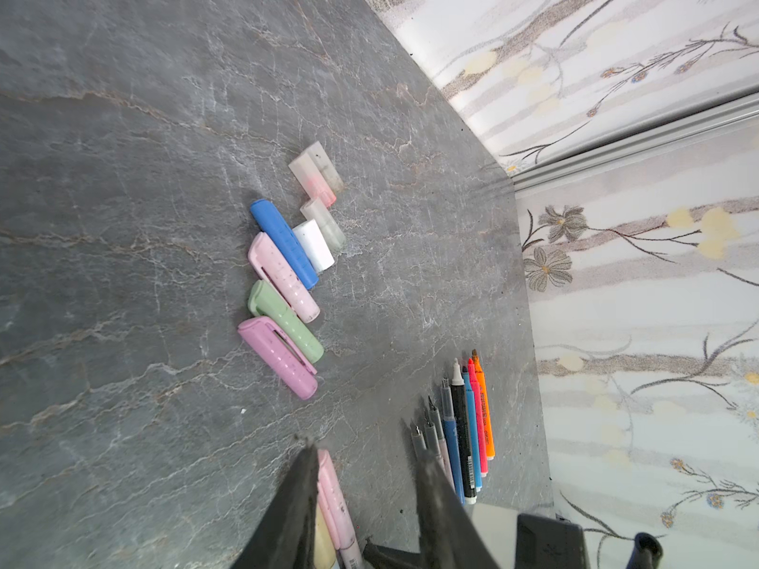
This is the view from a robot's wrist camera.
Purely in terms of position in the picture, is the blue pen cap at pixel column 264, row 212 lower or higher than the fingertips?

Higher.

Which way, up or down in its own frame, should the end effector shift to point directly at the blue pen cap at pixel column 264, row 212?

Up.

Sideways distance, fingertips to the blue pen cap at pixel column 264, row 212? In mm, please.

57 millimetres to the left.

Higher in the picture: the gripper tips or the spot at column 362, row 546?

The gripper tips.

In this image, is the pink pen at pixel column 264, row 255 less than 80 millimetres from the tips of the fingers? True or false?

False.

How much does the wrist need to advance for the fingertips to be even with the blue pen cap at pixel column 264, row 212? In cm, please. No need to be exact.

12 centimetres.

